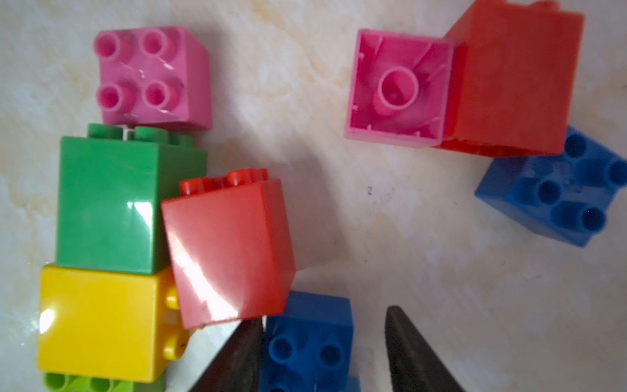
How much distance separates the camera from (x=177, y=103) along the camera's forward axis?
9.1 centimetres

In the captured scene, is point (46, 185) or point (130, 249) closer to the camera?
point (130, 249)

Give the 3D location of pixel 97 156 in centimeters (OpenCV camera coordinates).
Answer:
(-6.8, -1.2, 8.3)

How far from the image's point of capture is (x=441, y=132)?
8.2 cm

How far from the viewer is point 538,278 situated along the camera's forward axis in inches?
4.19

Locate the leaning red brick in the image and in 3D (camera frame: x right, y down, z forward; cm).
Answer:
(227, 252), at (-2.6, 1.6, 8.2)

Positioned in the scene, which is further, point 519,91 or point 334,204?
point 334,204

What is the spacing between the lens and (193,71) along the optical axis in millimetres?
94

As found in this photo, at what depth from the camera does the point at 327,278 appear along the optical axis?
11.2 cm

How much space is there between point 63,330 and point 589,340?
20.0 centimetres

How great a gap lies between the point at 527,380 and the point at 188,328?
0.138 metres

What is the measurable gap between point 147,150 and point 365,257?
88 millimetres

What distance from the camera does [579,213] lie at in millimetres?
83

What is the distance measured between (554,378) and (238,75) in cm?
18.1

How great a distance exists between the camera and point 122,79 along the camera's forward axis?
92 millimetres

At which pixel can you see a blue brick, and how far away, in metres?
(310,350), 0.094 metres

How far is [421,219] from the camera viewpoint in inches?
4.23

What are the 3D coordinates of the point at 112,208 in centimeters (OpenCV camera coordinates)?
(-6.3, 0.4, 8.4)

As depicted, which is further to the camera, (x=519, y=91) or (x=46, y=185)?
(x=46, y=185)
